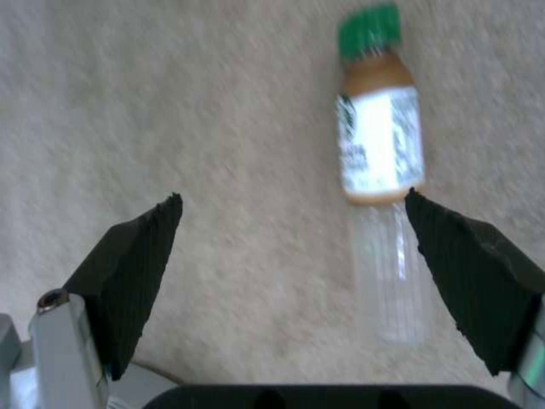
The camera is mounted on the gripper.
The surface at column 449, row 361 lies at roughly 0.224 m from the camera.
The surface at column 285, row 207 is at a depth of 0.244 m.
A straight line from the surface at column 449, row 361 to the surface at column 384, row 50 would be 0.192 m long.
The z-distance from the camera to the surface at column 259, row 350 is 0.278 m.
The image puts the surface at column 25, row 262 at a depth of 0.374 m.
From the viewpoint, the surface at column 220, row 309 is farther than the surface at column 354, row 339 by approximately 0.038 m.
